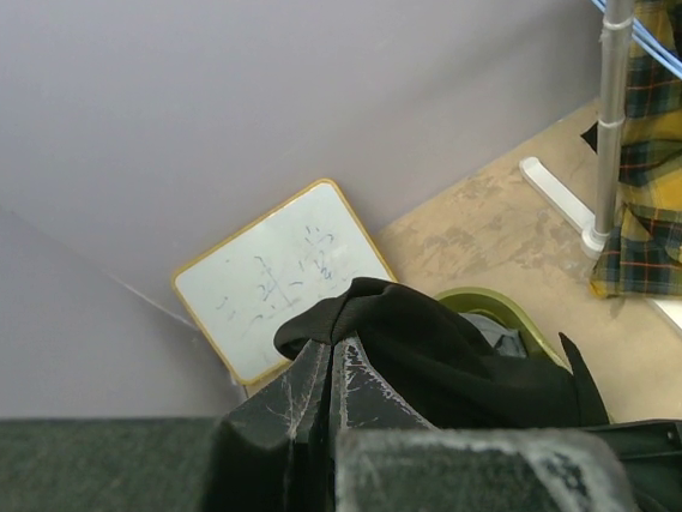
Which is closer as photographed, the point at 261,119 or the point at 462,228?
the point at 261,119

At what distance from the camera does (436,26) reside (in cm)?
60.2

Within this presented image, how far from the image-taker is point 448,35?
61.6cm

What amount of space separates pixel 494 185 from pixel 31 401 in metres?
0.697

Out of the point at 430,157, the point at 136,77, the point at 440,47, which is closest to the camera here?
the point at 136,77

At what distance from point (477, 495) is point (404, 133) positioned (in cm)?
71.1

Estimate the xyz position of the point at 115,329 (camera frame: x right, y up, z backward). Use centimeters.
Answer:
(-29.8, -9.7, -62.7)

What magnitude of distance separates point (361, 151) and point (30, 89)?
1.343ft

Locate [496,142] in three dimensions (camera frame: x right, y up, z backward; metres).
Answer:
(0.268, 0.195, -0.787)

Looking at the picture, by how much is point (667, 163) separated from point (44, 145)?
0.769 m

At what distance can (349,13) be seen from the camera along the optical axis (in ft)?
1.812

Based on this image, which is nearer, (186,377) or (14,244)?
(14,244)

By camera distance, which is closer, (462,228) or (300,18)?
(300,18)

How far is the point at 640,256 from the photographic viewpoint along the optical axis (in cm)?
56.4

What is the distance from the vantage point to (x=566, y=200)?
701 millimetres

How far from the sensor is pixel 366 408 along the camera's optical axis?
0.271 ft

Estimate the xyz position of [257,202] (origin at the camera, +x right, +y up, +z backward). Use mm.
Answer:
(-123, 80, -697)

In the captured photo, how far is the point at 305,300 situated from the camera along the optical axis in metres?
0.728

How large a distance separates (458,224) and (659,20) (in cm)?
37.8

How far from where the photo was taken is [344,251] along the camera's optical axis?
71.5 centimetres

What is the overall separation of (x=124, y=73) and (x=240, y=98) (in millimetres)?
130

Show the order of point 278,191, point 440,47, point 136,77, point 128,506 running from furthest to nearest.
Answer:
point 278,191, point 440,47, point 136,77, point 128,506

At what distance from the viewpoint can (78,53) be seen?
0.484 metres
